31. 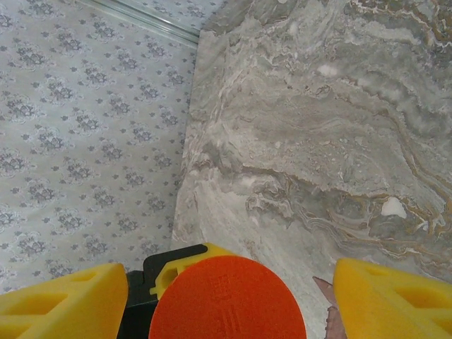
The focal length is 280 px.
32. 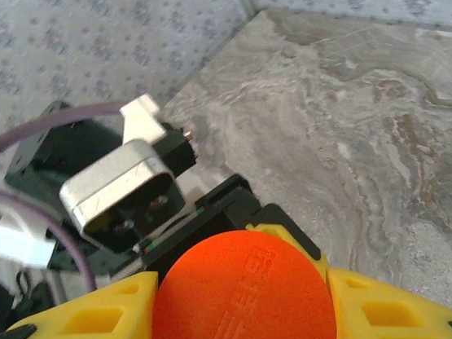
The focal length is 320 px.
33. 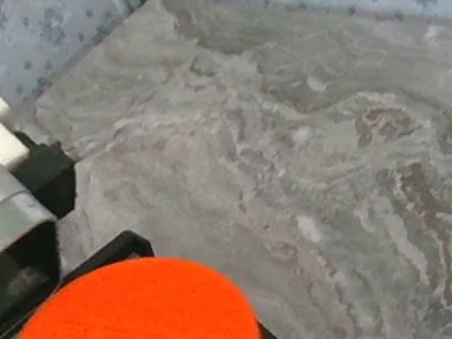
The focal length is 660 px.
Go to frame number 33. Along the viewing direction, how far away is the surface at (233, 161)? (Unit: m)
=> Looks like 0.589 metres.
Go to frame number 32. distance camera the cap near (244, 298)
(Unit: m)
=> Roughly 0.080 metres from the viewpoint.
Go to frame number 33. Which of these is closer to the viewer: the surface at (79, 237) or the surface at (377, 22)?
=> The nearer one is the surface at (79, 237).
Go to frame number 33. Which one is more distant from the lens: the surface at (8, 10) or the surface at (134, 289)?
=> The surface at (8, 10) is further.
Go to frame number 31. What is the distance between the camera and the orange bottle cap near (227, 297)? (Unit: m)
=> Its depth is about 0.090 metres.
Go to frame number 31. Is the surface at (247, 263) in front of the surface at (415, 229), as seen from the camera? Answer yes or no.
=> Yes
